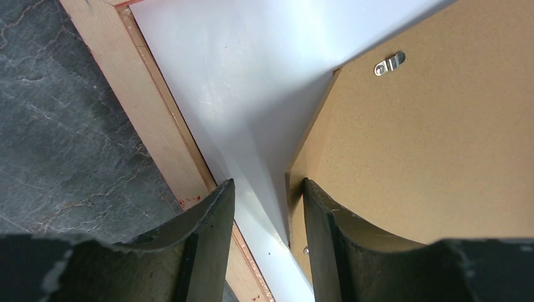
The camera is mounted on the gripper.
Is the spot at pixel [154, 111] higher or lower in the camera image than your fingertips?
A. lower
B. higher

B. higher

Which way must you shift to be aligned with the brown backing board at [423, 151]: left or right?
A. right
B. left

A. right

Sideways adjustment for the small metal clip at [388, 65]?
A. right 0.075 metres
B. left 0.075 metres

A. right 0.075 metres

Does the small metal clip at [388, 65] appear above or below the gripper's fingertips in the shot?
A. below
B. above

B. above

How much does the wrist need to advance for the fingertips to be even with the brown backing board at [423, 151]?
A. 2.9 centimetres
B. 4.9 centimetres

B. 4.9 centimetres

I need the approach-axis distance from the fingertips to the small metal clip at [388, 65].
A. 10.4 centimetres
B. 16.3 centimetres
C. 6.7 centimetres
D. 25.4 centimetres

C. 6.7 centimetres

